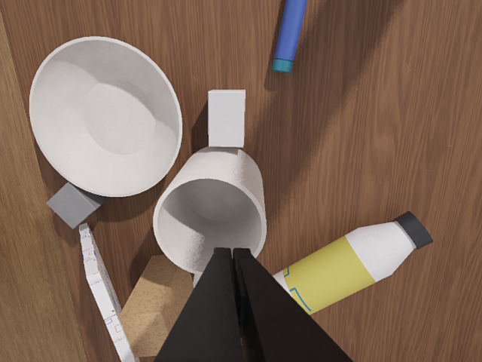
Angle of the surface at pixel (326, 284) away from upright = 70 degrees
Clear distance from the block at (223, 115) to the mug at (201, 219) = 0.5 cm
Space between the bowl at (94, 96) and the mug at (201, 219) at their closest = 0.7 cm
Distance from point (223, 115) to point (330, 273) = 16.0 cm
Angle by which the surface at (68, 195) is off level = 0 degrees
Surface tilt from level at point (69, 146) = 43 degrees
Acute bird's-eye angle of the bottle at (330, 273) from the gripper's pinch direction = 40 degrees
